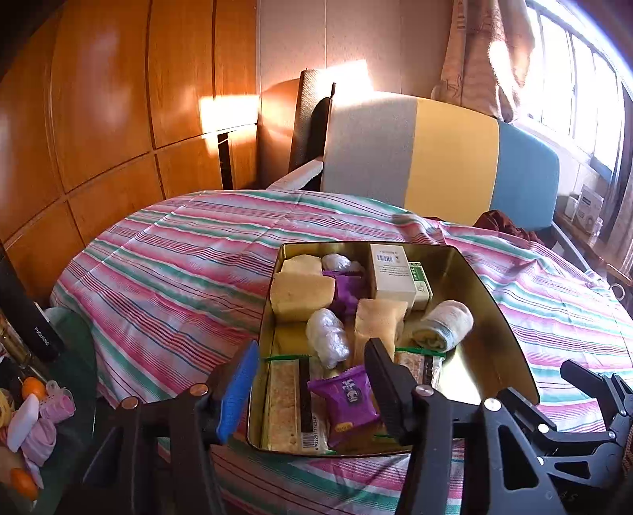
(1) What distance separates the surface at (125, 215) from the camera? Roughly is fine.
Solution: Looking through the camera, the surface at (125, 215) is about 64 cm away.
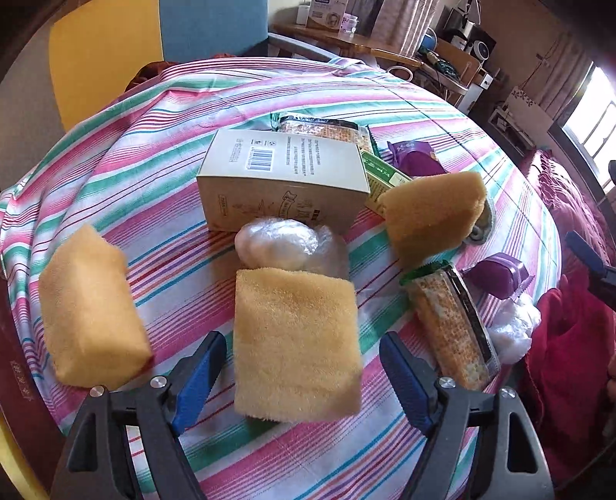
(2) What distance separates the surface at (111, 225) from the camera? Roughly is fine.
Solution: Looking through the camera, the surface at (111, 225) is about 14 cm away.
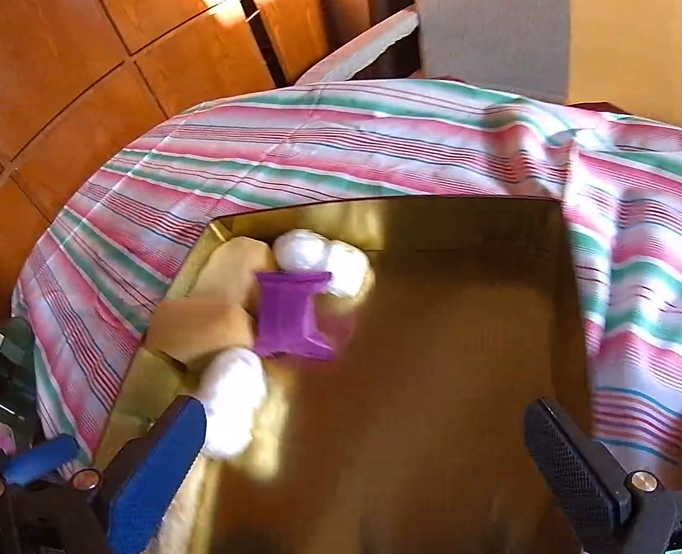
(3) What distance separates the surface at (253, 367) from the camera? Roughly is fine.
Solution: Looking through the camera, the surface at (253, 367) is about 23 cm away.
